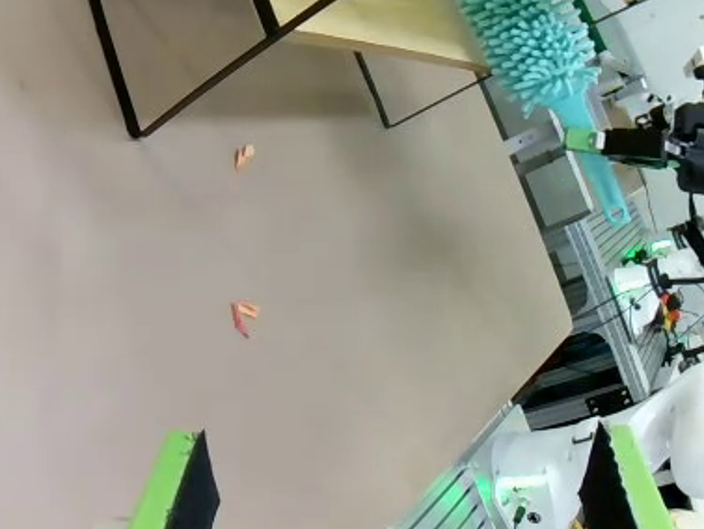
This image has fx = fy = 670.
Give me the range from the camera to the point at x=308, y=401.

~57.1cm

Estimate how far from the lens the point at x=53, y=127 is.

~45.4cm

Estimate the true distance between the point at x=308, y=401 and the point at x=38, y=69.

~35.1cm

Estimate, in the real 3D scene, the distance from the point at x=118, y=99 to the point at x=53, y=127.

~7.4cm

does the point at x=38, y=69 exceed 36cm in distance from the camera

yes

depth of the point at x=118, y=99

~51.3cm

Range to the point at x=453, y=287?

~86.5cm

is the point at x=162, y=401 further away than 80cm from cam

no

